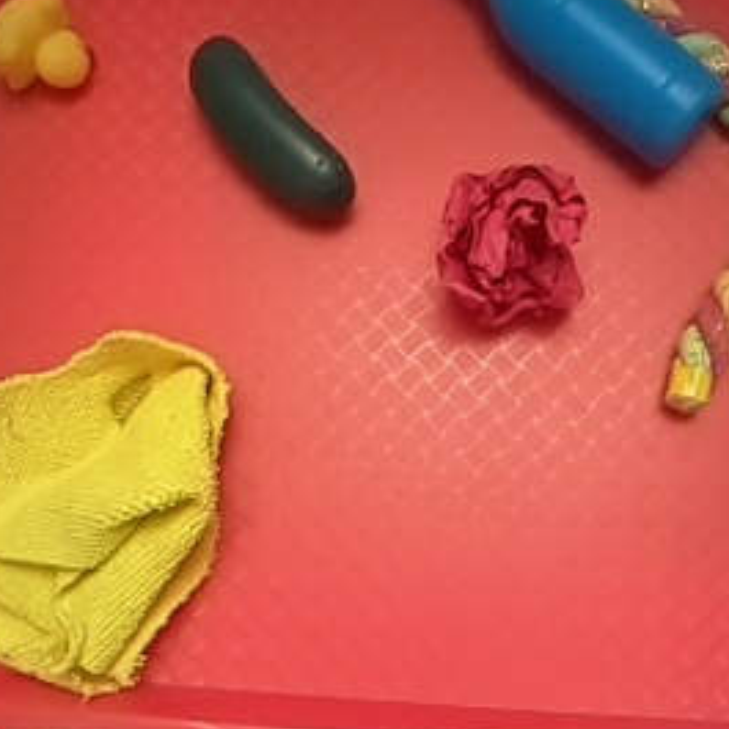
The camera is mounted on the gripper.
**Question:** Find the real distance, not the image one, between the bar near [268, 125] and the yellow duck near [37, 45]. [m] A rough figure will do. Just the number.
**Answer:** 0.09

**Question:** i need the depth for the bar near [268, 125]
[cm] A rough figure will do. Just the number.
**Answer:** 29

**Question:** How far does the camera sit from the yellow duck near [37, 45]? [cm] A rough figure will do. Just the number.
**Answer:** 30

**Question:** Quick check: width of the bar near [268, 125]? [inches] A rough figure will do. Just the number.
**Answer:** 1

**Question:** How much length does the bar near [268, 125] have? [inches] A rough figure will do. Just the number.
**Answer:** 3

